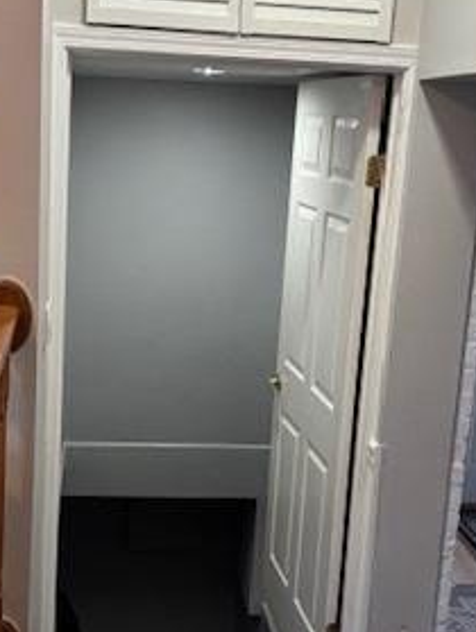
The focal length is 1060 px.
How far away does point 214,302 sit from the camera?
17.6 ft

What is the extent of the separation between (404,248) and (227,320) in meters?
2.21

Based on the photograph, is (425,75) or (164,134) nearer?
(425,75)

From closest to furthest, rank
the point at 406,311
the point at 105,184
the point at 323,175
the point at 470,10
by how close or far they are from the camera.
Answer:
1. the point at 470,10
2. the point at 406,311
3. the point at 323,175
4. the point at 105,184

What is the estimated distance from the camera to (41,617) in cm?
323

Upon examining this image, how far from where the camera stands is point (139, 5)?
3.07 metres

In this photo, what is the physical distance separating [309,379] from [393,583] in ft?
2.88

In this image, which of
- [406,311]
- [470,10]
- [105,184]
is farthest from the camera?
[105,184]

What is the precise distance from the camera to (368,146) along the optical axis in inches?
134

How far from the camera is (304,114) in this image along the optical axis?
4187 mm

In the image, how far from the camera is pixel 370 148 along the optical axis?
3.40m

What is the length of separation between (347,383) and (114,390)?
212 centimetres

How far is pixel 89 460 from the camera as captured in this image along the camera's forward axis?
542 centimetres

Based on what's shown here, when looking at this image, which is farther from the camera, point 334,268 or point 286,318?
point 286,318

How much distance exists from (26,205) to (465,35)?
126cm

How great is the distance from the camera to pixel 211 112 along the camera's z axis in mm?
5220

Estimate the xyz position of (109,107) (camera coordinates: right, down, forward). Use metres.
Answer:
(-0.62, -1.00, 5.15)

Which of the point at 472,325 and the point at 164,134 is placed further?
the point at 164,134

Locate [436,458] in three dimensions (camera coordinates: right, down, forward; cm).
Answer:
(64, 46, 340)

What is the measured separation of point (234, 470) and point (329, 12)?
9.62 ft

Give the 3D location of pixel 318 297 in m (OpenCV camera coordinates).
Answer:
(0.30, -0.06, 3.92)

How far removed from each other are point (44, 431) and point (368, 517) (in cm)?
115

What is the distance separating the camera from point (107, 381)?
5.37 metres
